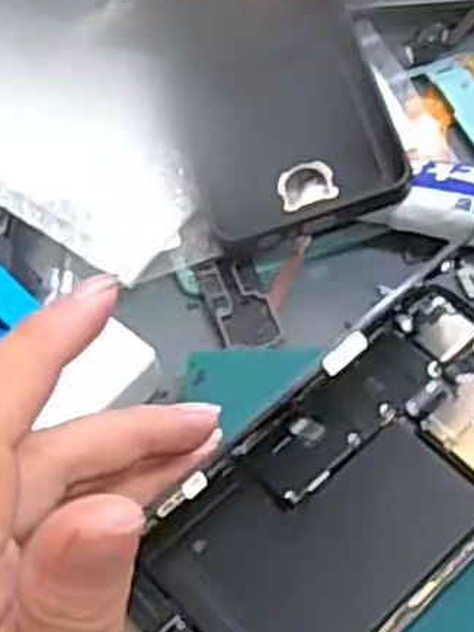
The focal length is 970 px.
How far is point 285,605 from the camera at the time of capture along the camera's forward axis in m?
0.28

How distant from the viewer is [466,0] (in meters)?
0.43

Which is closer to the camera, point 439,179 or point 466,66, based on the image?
point 439,179

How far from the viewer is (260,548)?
0.29 m

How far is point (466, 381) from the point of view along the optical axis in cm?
31.7

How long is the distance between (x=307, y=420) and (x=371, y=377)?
26mm

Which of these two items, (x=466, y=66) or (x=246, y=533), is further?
(x=466, y=66)

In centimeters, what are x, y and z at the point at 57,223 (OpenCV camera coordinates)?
(-6.7, -3.5, 36.7)

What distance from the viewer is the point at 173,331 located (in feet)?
1.19

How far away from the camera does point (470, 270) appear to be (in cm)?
36.6

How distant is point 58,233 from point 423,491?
165 mm

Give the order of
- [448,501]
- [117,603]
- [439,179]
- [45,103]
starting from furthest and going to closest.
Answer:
[45,103] → [439,179] → [448,501] → [117,603]

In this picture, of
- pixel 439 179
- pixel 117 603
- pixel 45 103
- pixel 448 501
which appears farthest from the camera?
pixel 45 103

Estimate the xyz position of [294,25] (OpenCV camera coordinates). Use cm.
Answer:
(2.4, -12.2, 40.6)

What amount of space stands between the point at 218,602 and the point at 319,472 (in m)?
0.05

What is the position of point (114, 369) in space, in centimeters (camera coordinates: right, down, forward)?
(-4.1, 1.8, 32.5)

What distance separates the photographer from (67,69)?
40.7cm

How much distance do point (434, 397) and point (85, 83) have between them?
0.20 meters

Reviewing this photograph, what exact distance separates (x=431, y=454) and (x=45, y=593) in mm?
144

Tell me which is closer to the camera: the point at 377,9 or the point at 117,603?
the point at 117,603

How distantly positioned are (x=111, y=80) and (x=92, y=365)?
143 mm

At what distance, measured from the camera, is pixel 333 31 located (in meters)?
0.40

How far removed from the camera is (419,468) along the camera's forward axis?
0.30 m
